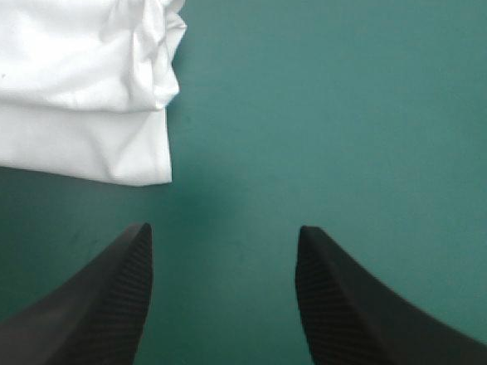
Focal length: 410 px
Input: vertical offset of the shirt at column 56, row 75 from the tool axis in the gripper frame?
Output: up 0.027 m
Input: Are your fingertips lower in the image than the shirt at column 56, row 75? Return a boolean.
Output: true
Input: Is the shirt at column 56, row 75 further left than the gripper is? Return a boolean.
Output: true
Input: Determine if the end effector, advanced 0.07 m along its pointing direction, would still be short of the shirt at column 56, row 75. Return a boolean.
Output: true
